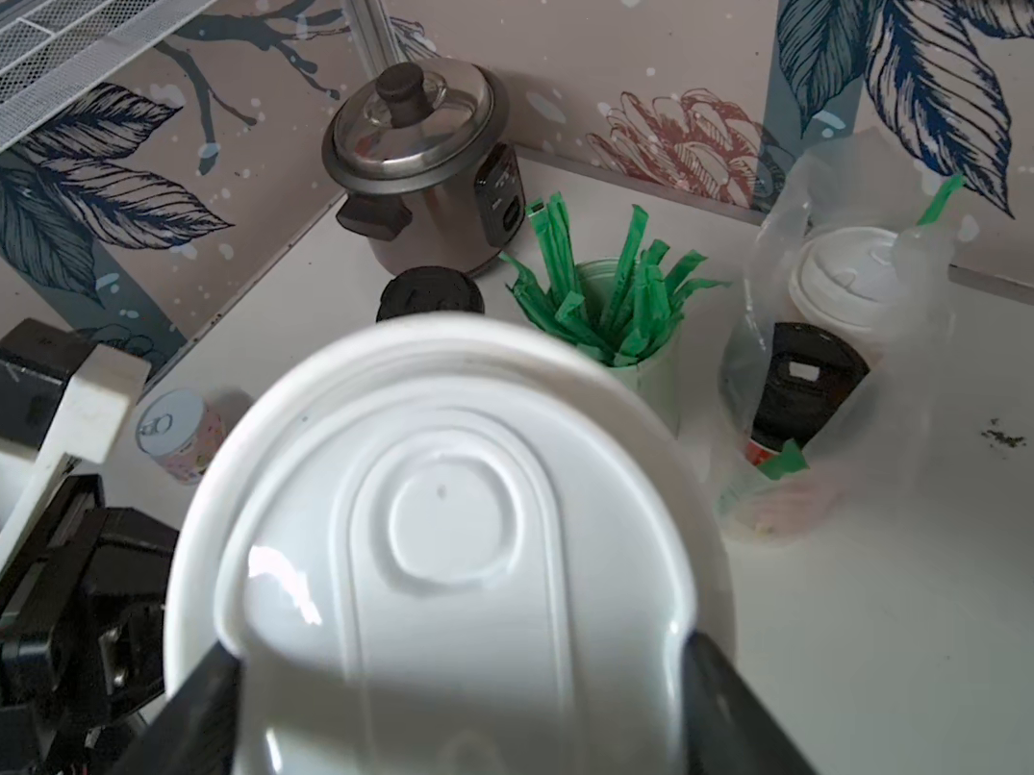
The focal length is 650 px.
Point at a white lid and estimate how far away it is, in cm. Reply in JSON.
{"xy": [450, 548], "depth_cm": 9.0}
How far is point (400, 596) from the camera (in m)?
0.09
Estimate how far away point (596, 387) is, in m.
0.10
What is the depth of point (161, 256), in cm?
82.4
